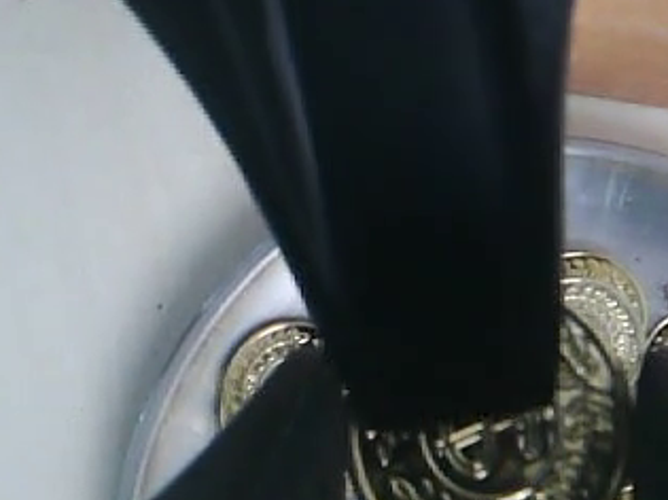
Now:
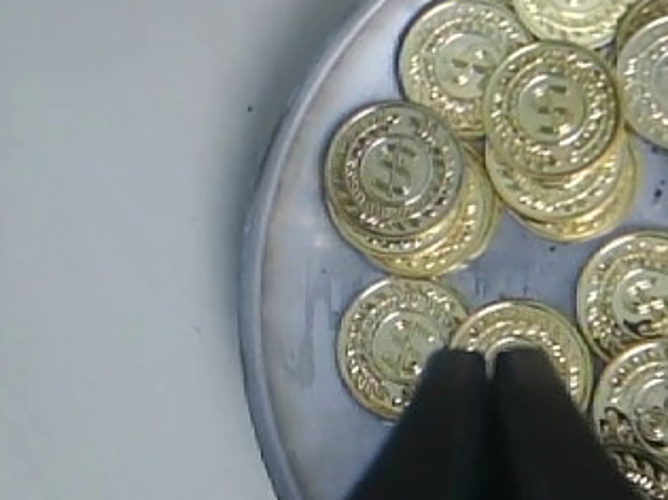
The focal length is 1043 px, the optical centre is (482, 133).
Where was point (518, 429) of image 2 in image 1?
on the gripper
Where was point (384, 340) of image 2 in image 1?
out of view
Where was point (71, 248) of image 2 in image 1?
out of view
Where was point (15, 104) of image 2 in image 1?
out of view
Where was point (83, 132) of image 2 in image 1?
out of view
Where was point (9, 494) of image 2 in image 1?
out of view
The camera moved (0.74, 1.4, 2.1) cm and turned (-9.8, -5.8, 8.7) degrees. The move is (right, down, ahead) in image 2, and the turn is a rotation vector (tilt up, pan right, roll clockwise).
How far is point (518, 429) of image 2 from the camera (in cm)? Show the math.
In image 1: it moves with the camera, so can't triangulate
Estimated depth ~ 9.5 cm
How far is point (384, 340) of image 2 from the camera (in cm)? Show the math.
In image 1: out of view, so can't triangulate
Estimated depth ~ 24.5 cm
